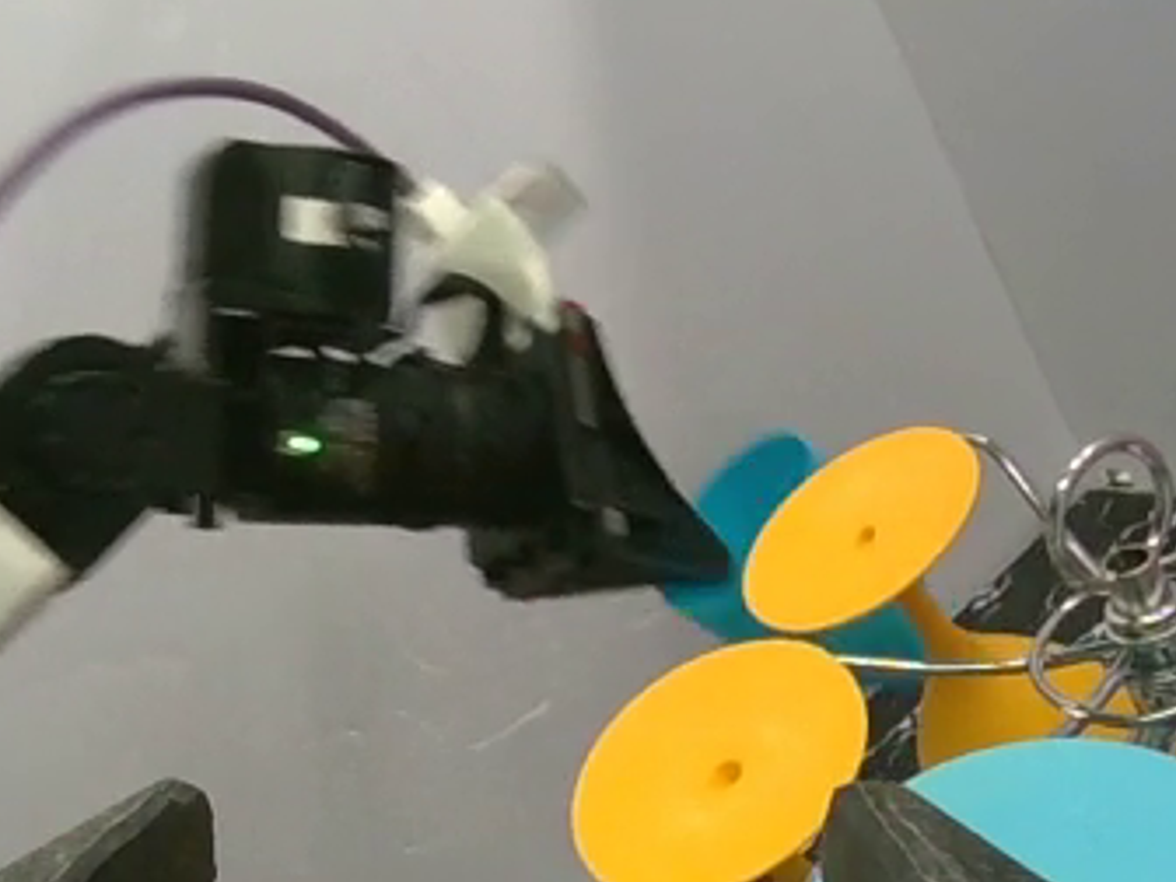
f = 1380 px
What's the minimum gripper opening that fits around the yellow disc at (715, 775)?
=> 7.4 centimetres
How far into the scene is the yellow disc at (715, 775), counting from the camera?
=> 32.2 centimetres
